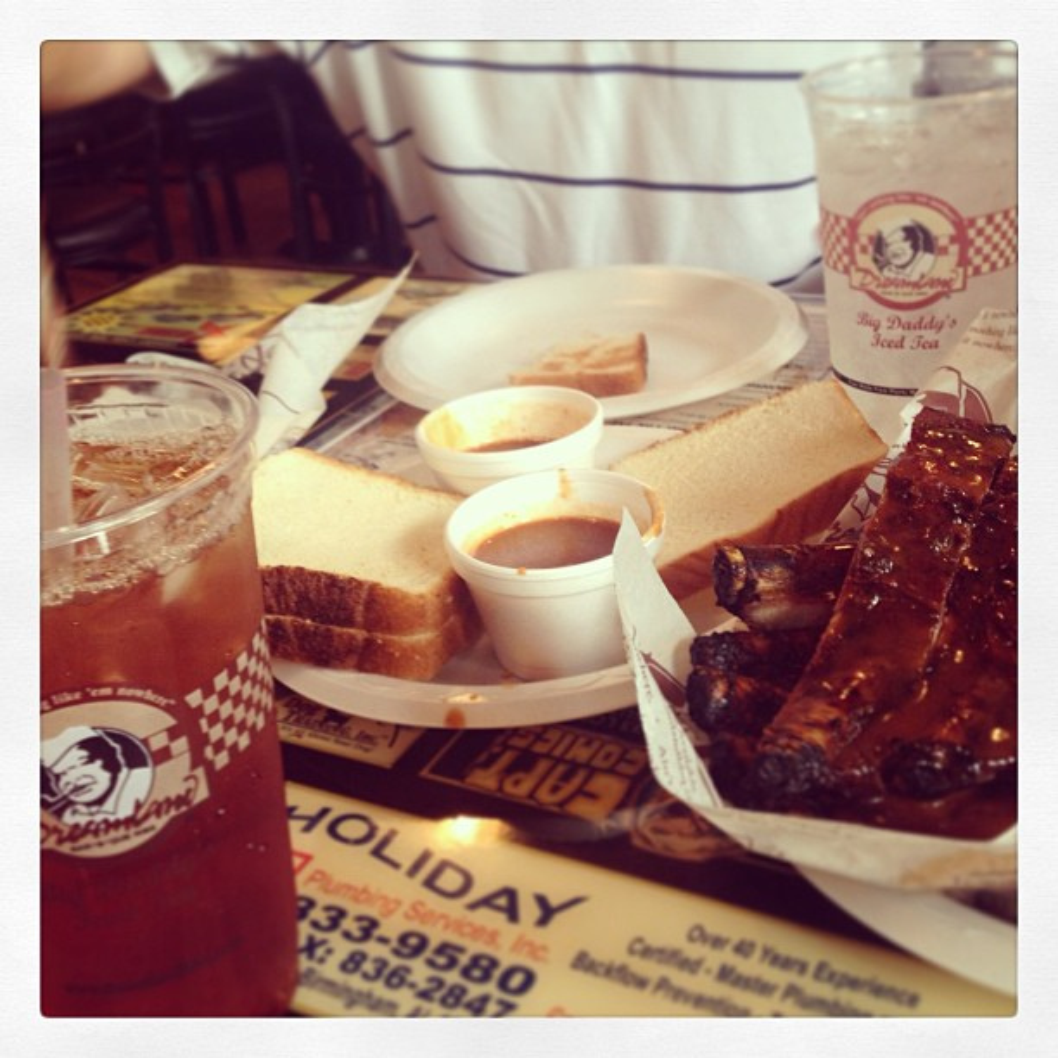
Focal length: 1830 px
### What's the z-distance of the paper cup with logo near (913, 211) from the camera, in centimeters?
The paper cup with logo near (913, 211) sits about 62.2 cm away.

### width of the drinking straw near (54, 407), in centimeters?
roughly 0.6 cm

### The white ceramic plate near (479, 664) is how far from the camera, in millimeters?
Roughly 575 mm from the viewpoint.

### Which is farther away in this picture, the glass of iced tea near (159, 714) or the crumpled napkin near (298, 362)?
The crumpled napkin, it's more distant.

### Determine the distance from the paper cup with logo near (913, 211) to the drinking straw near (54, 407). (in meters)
About 0.318 m, straight-line.

